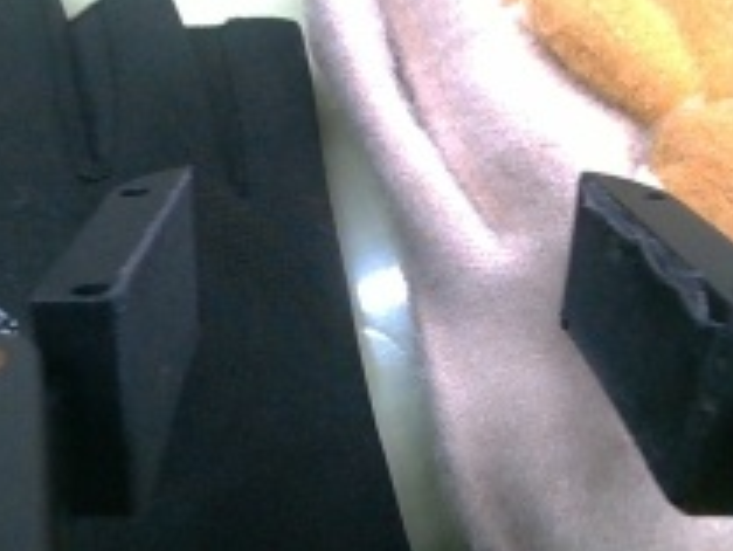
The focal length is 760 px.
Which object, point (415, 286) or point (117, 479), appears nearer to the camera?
point (117, 479)

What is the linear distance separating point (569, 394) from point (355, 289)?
0.053 m

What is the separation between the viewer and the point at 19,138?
0.461ft

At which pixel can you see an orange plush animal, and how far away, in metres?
(615, 36), 0.115 metres

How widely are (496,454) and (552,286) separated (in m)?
0.028

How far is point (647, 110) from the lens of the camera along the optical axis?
0.371 ft

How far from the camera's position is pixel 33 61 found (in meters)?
0.145

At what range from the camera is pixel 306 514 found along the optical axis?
127mm

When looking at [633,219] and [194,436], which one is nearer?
[633,219]

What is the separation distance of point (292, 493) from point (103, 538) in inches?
1.25

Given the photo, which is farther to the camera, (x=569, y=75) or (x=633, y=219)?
(x=569, y=75)

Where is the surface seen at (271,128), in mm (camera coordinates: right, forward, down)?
(-18, 143, -28)

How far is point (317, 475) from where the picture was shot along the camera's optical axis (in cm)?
12.9

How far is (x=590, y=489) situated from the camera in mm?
113

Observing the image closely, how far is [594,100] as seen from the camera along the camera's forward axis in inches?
4.64

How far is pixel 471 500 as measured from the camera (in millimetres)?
124

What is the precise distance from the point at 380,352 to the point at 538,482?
0.045 metres

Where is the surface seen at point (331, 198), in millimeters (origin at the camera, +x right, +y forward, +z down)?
(-7, 144, -15)
